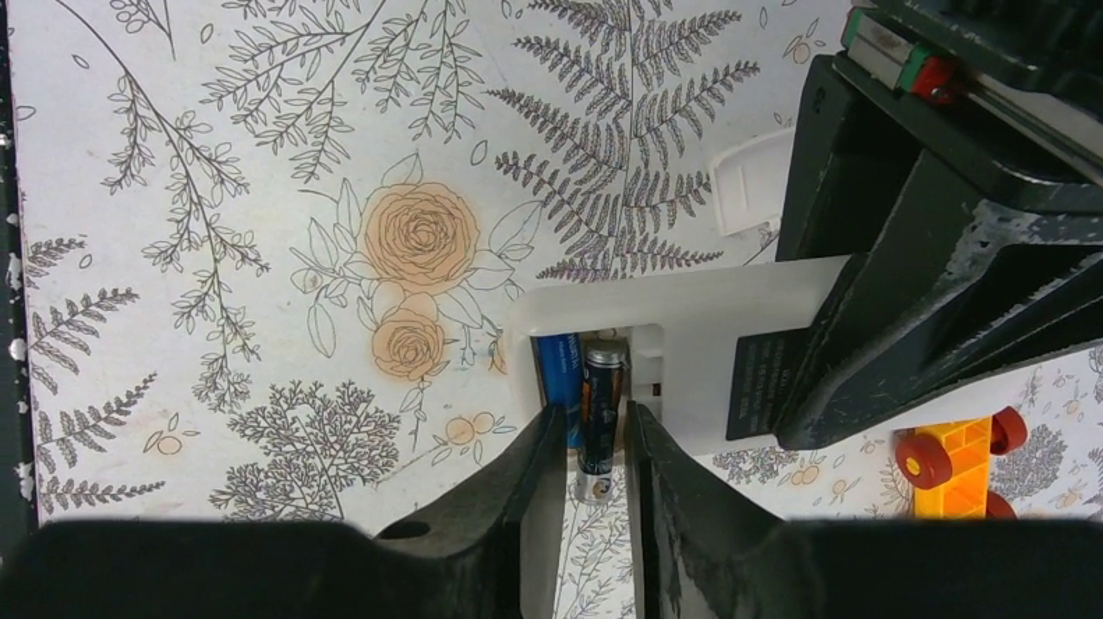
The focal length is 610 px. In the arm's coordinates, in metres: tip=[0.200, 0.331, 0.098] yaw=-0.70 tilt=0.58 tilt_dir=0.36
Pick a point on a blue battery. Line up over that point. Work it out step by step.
Blue battery: at (559, 354)
Spot straight below the gripper: (593, 415)
Offset right in the picture ≈ -0.010 m
Offset up in the picture ≈ 0.021 m
Picture right, in the arm's axes = (cos(yaw), sin(yaw)) = (cos(-0.70), sin(-0.70)) = (0.765, -0.644)
Picture up, in the arm's axes = (-sin(yaw), cos(yaw)) = (0.644, 0.765)
Move = offset right × picture right + offset up × picture up = -0.010 × (0.765, -0.644) + 0.021 × (0.644, 0.765) = (0.006, 0.023) m
Target = tip + move = (0.200, 0.331) + (0.006, 0.023) = (0.206, 0.354) m
Length of the move = √(0.006² + 0.023²) = 0.024 m
Lined up before moving (within 0.02 m)? 0.024 ≥ 0.02, so no
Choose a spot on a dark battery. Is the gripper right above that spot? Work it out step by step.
Dark battery: at (605, 354)
Spot straight below the gripper: (593, 415)
Offset right in the picture ≈ 0.000 m
Offset up in the picture ≈ 0.021 m
Picture right, in the arm's axes = (cos(yaw), sin(yaw)) = (cos(-0.70), sin(-0.70)) = (0.765, -0.644)
Picture up, in the arm's axes = (-sin(yaw), cos(yaw)) = (0.644, 0.765)
Move = offset right × picture right + offset up × picture up = 0.000 × (0.765, -0.644) + 0.021 × (0.644, 0.765) = (0.014, 0.016) m
Target = tip + move = (0.200, 0.331) + (0.014, 0.016) = (0.214, 0.347) m
Length of the move = √(0.014² + 0.016²) = 0.021 m
Lined up (within 0.02 m)? 0.021 ≥ 0.02, so no
